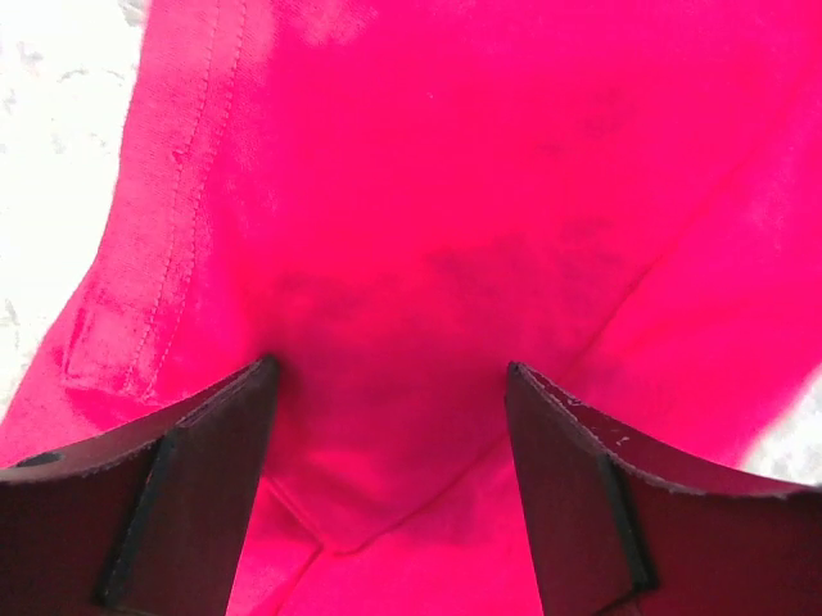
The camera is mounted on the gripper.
How far is the red cloth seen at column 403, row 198 from the end of the gripper fingers? Reply in plain English.
Answer: About 5.0 centimeters straight-line.
